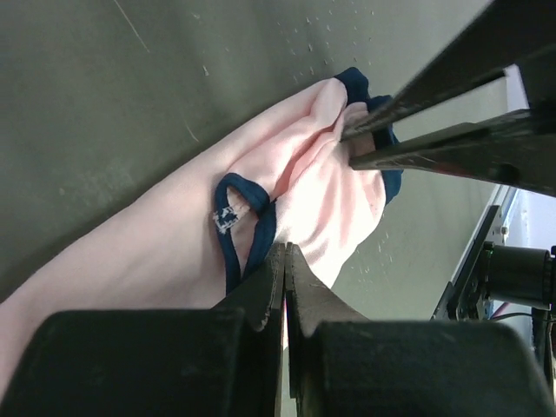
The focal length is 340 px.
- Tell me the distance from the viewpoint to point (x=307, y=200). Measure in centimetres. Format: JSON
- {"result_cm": 14.4}
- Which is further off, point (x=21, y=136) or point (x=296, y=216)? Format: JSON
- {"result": "point (x=296, y=216)"}
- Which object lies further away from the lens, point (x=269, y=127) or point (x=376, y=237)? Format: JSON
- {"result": "point (x=376, y=237)"}
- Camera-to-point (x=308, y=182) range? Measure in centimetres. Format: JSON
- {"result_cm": 14.2}
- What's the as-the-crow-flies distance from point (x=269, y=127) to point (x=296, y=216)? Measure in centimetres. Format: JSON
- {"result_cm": 3.8}
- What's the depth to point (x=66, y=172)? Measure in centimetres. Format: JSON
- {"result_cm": 9.3}
